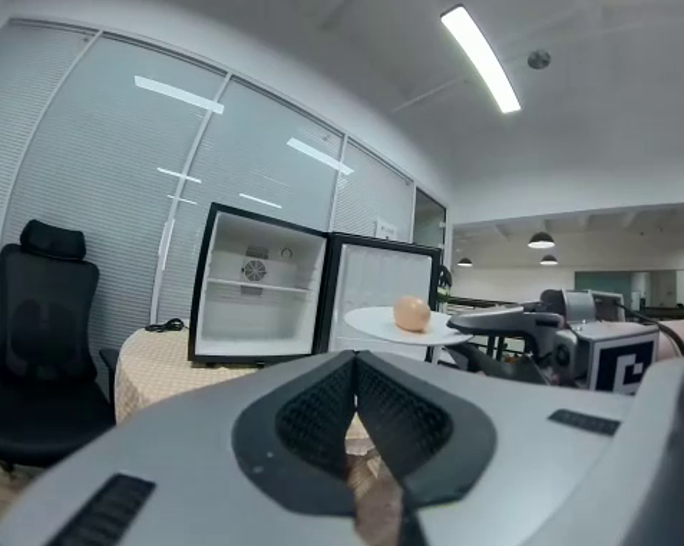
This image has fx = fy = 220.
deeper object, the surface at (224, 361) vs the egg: the surface at (224, 361)
